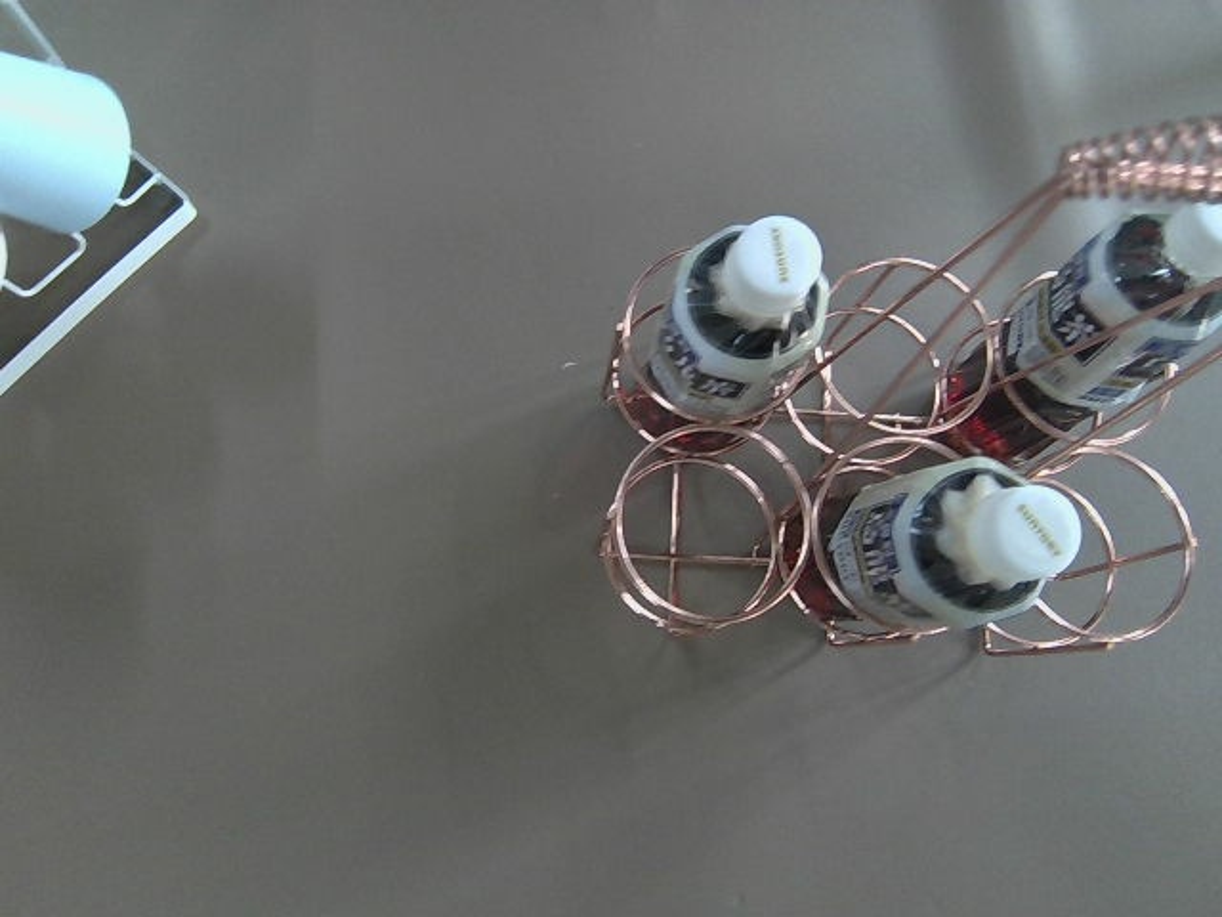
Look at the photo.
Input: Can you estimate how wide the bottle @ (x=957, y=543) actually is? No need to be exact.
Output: 3in.
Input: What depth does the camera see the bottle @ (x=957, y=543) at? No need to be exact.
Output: 14in.
